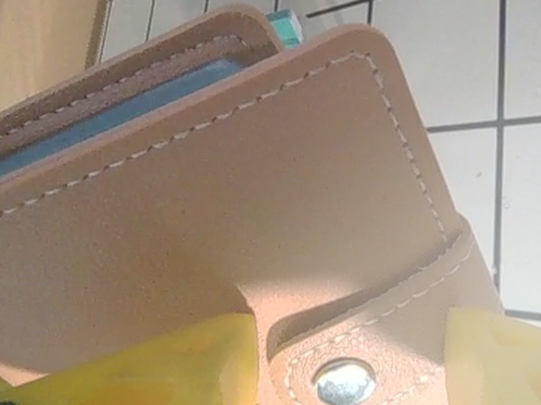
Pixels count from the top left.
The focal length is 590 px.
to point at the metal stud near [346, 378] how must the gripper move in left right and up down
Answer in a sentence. Move 0.0 centimeters to the left and 0.5 centimeters down to align with the metal stud near [346, 378].
